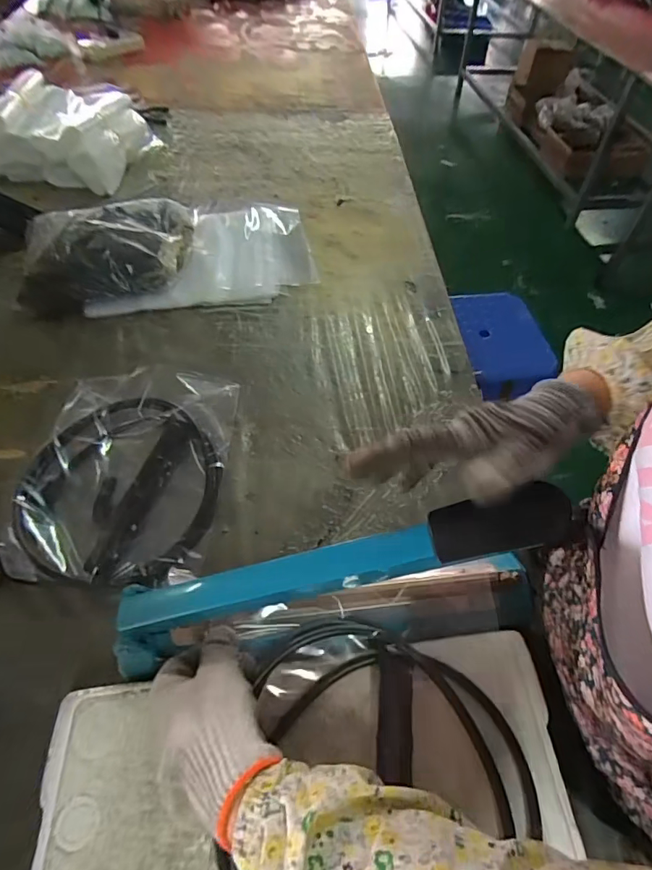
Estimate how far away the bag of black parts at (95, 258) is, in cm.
77.3
